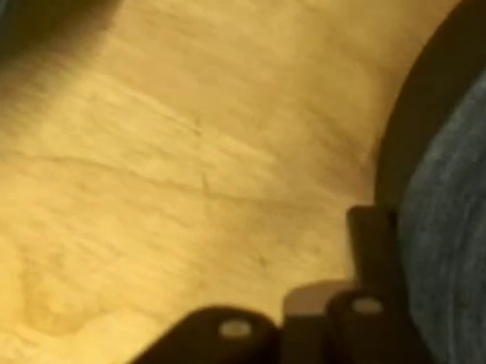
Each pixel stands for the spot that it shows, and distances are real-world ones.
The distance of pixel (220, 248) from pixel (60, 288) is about 0.043 m.
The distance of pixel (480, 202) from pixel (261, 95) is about 0.072 m.
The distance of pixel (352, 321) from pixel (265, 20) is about 0.094 m.
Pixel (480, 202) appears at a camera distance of 0.148 m.
